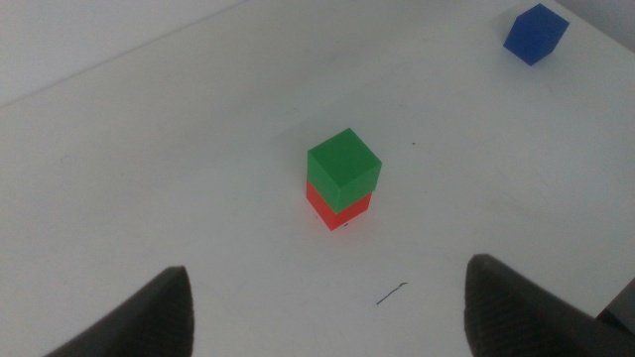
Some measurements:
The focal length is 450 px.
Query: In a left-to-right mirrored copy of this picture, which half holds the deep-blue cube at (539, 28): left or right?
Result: left
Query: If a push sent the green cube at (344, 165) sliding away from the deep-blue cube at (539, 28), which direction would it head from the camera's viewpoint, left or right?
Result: left
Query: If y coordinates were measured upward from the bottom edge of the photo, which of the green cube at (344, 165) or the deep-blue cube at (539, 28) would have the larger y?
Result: the deep-blue cube
